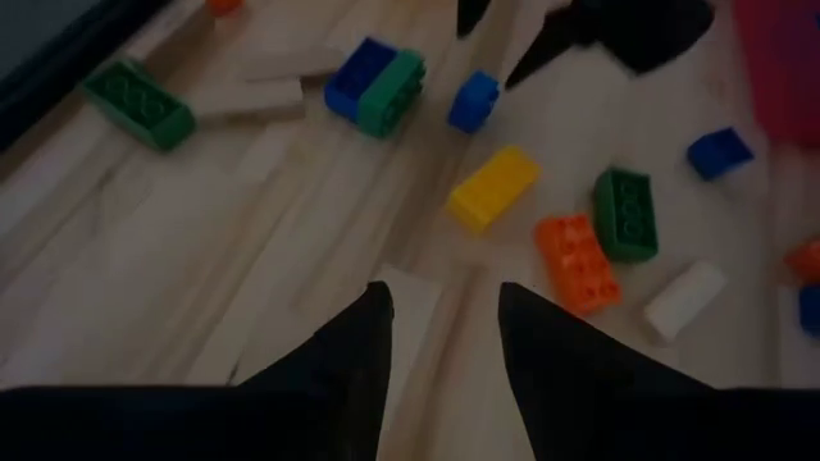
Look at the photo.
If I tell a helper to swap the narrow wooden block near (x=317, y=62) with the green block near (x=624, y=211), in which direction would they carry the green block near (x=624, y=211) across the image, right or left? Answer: Left
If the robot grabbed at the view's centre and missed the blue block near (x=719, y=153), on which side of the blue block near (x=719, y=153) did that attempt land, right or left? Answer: Left
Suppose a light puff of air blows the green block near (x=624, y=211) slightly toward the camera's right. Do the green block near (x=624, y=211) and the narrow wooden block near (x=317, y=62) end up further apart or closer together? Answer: Further apart
